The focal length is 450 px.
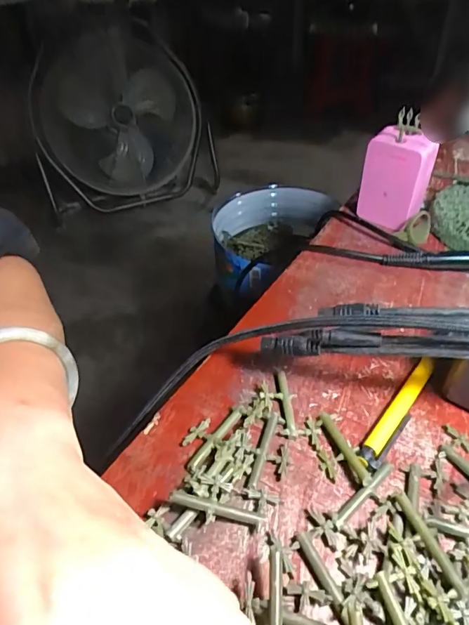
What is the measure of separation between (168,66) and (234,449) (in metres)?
1.452

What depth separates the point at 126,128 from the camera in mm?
1560

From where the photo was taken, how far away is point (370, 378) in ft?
0.889

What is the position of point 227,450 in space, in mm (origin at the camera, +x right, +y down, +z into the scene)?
(-3, 69, 227)

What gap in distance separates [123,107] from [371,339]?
1.512 metres

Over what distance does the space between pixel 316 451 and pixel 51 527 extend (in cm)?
13.9

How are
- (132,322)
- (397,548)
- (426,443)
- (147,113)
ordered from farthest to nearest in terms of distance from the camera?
(147,113) > (132,322) > (426,443) > (397,548)

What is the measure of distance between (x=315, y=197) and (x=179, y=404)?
1.710 feet

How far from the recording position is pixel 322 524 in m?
0.204

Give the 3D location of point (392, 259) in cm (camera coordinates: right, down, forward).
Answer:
(12.4, -4.1, 35.3)

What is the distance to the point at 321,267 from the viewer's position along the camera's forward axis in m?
0.360

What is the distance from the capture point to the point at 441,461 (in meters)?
0.230

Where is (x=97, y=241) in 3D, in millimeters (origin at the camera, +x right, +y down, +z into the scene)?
(-559, -287, 1839)

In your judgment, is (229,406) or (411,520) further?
(229,406)

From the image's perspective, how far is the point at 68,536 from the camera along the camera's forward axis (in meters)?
0.136

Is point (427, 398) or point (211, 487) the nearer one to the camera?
point (211, 487)

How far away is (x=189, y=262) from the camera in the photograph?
1.841m

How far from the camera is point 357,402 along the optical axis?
0.259 metres

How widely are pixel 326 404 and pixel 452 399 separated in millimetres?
71

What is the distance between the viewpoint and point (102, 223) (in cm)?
179.3

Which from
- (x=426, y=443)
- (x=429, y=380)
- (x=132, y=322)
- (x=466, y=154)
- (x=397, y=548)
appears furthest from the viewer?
(x=132, y=322)

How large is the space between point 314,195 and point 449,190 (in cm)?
31.8
